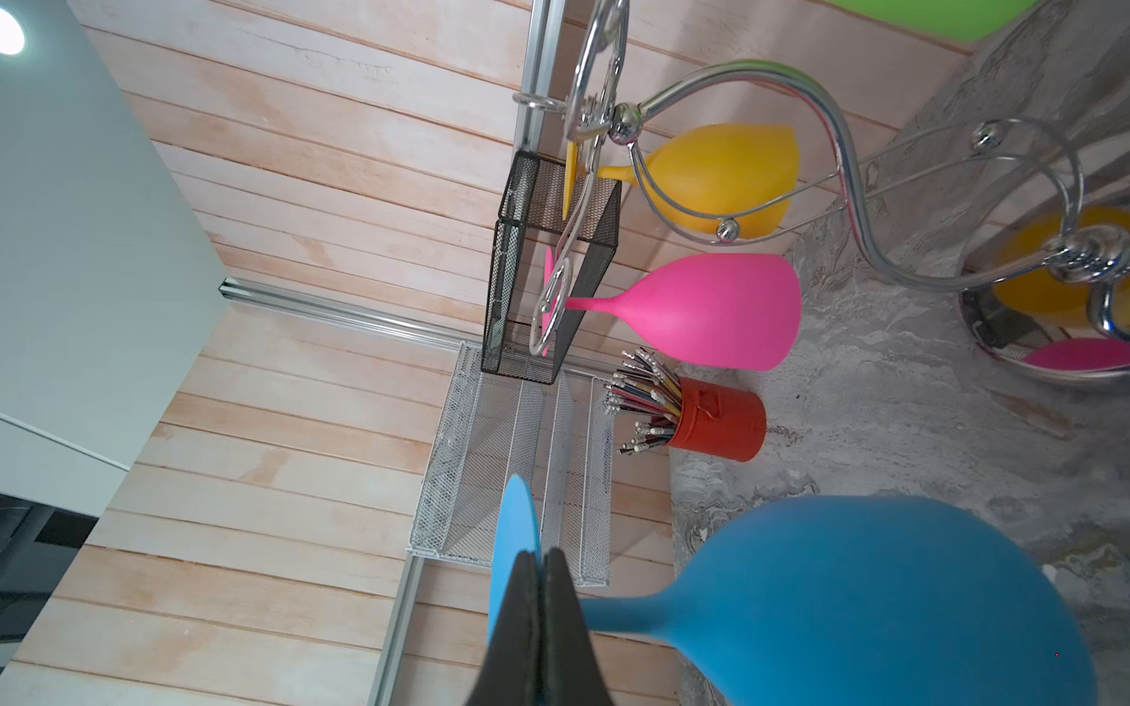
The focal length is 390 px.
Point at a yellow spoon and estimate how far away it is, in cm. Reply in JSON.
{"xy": [724, 167], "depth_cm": 29.0}
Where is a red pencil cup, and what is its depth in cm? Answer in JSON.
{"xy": [720, 428], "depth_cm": 50.0}
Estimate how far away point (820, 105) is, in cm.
20.0
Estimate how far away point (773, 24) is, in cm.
37.6
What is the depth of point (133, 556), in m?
0.613
